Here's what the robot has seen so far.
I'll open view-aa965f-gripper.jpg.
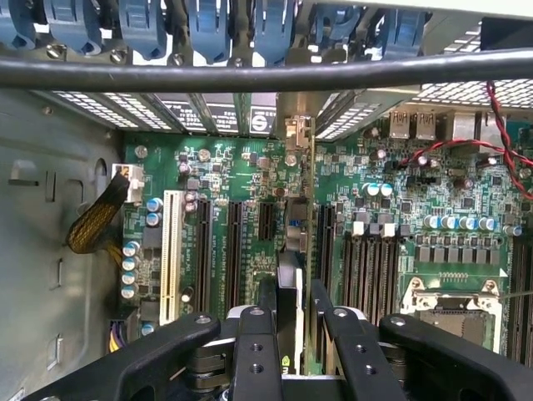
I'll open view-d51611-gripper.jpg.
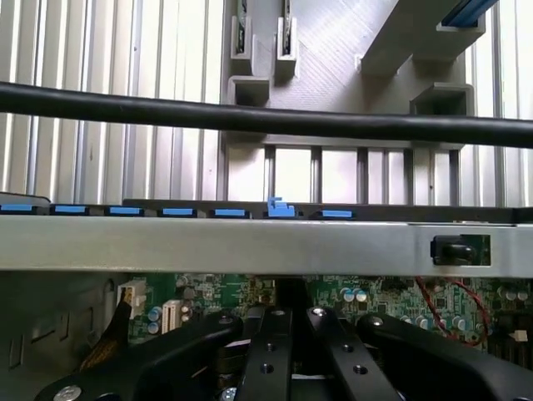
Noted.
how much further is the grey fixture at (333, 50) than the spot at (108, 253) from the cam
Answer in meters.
0.178 metres
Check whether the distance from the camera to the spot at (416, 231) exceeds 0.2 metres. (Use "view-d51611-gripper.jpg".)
No
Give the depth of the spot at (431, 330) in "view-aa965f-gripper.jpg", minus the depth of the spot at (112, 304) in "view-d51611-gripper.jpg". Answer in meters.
-0.141 metres
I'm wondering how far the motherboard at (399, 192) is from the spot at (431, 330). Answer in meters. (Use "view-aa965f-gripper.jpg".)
0.144 metres
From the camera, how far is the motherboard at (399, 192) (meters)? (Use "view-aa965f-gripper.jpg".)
0.228 metres
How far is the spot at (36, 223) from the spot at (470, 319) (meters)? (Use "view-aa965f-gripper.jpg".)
0.272 metres
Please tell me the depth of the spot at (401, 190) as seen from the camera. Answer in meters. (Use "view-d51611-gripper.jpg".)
0.278 metres
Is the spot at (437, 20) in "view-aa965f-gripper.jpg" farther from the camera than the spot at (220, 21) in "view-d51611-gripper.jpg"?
No
